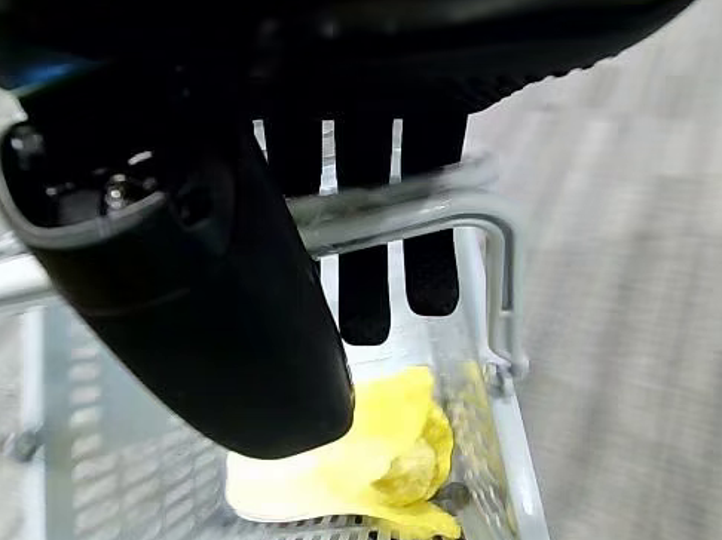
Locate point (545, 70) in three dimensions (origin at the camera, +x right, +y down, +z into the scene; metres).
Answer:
(0.025, -0.027, 0.061)

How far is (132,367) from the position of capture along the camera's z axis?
6.8 cm

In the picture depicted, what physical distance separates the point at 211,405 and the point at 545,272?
71.4 centimetres

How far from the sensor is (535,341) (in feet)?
2.18

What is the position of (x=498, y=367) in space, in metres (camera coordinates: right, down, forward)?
(0.065, 0.046, 0.218)

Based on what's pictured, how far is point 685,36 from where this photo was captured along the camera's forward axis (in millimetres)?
913

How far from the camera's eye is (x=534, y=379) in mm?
640

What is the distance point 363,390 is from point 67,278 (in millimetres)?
324

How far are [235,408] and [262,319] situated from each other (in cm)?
2.0

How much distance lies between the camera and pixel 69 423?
0.802 feet

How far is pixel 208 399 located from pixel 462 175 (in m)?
0.07

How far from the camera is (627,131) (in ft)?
2.70

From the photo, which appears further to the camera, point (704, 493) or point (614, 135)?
point (614, 135)

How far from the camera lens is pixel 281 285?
67 mm

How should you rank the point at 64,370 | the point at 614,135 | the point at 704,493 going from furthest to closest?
the point at 614,135
the point at 704,493
the point at 64,370

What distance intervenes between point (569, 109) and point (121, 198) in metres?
0.97

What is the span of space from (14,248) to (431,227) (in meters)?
0.14

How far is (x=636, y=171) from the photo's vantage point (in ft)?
2.55

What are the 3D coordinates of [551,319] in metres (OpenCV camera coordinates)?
(0.278, 0.072, 0.677)

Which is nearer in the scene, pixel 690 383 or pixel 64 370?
pixel 64 370

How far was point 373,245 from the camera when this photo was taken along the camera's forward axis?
0.10 metres

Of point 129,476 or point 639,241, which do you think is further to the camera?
point 639,241

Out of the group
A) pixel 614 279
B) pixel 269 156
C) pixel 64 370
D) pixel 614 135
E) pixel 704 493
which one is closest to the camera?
pixel 269 156
